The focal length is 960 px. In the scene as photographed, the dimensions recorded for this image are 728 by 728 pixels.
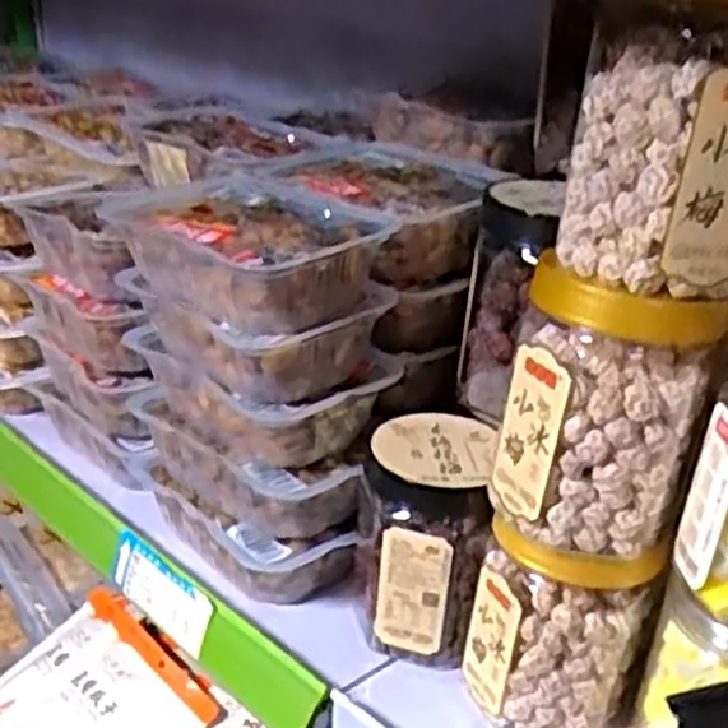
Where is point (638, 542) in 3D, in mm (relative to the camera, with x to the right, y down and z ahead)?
(126, 82, 442)

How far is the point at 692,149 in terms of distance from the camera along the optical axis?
0.374 metres

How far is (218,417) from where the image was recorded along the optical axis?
0.560 m

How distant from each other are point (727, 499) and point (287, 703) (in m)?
0.260

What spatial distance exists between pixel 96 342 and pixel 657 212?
15.53 inches

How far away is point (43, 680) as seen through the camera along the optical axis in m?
0.907

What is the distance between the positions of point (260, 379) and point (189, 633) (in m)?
0.172

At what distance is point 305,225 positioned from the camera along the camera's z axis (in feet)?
1.838

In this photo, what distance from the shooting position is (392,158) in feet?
2.294

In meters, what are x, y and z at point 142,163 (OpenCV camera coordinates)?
(-0.175, -0.156, 0.766)

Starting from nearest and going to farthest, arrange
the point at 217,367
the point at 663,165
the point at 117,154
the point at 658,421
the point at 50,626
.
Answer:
the point at 663,165 → the point at 658,421 → the point at 217,367 → the point at 117,154 → the point at 50,626

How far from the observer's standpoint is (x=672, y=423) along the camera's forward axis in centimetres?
42.2

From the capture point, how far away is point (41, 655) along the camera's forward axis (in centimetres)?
93.6

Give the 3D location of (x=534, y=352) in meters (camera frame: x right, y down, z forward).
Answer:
(0.075, -0.004, 0.431)

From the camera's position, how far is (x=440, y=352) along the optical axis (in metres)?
0.624

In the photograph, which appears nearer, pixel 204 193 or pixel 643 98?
pixel 643 98

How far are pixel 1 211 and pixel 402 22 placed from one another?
562 millimetres

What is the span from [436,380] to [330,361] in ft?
0.347

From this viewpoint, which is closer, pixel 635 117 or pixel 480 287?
pixel 635 117

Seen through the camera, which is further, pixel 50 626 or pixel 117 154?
pixel 50 626

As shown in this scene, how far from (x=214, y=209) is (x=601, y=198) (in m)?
0.266

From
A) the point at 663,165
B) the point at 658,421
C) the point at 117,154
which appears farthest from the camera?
the point at 117,154

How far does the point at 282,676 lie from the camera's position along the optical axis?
524 mm
